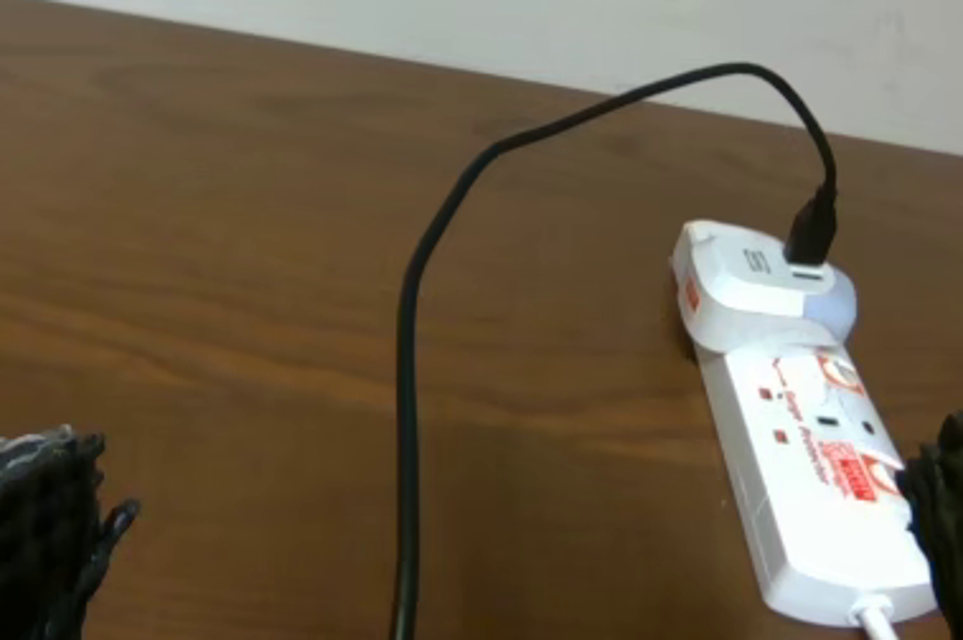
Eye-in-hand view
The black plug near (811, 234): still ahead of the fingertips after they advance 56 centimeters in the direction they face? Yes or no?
no
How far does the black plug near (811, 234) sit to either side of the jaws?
right: 13.2 centimeters
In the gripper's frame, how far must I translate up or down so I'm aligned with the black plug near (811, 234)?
down: 8.4 centimeters
